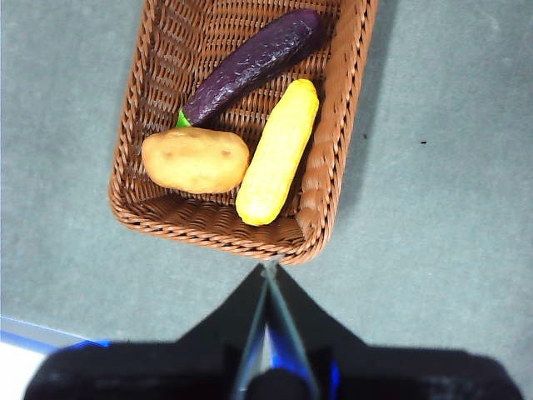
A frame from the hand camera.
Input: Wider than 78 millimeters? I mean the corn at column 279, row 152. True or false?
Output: False
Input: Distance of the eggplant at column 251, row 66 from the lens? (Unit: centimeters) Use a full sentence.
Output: Looking through the camera, the eggplant at column 251, row 66 is about 32.7 centimeters away.
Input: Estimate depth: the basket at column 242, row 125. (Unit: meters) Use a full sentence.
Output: From the viewpoint of this photo, the basket at column 242, row 125 is 0.363 meters away.
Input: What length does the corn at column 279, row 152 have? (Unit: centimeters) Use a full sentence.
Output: End to end, the corn at column 279, row 152 spans about 13.5 centimeters.
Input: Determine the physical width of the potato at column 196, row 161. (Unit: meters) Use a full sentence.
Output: The real width of the potato at column 196, row 161 is roughly 0.055 meters.
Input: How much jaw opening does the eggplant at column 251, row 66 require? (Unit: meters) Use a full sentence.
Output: A grasp on the eggplant at column 251, row 66 requires a jaw opening of about 0.037 meters.
